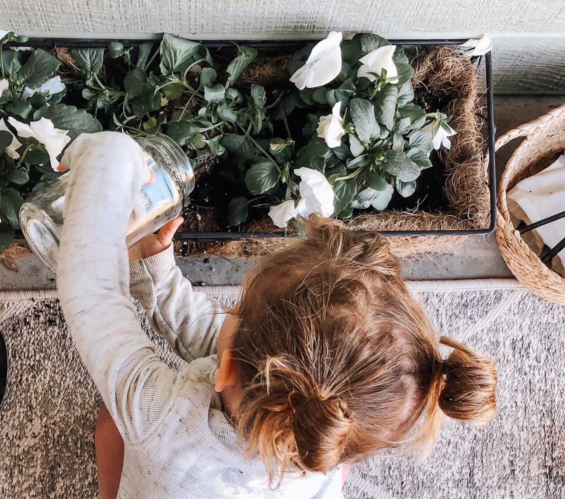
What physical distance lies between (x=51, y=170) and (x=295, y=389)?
18.4 inches

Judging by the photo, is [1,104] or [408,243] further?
[408,243]

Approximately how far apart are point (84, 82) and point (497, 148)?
638 mm

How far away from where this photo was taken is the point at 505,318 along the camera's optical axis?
1241 millimetres

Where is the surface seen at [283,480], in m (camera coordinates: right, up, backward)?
(0.00, -0.25, -0.73)

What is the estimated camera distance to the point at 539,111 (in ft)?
4.31

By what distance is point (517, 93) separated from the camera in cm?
131

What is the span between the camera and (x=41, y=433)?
1099mm

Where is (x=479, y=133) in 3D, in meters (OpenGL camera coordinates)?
(0.29, 0.17, -1.07)

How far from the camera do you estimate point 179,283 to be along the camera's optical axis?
0.87 metres

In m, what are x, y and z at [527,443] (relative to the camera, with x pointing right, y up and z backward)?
(0.42, -0.33, -1.22)

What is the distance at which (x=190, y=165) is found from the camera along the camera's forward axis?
0.93m

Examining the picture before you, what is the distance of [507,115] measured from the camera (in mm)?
1309

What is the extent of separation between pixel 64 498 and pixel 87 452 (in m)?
0.08

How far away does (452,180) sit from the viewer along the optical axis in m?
1.06

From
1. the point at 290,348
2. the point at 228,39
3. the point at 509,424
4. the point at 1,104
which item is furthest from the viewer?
the point at 509,424

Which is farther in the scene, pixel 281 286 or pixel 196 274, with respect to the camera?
pixel 196 274

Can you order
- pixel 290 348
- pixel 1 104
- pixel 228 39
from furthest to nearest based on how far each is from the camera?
1. pixel 228 39
2. pixel 1 104
3. pixel 290 348

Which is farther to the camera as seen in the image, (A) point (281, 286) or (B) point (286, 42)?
(B) point (286, 42)

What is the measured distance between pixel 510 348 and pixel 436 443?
0.22 metres

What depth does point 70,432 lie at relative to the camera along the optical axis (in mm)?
1107

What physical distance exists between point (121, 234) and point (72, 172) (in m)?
0.08

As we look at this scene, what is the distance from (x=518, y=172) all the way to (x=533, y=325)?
263 millimetres
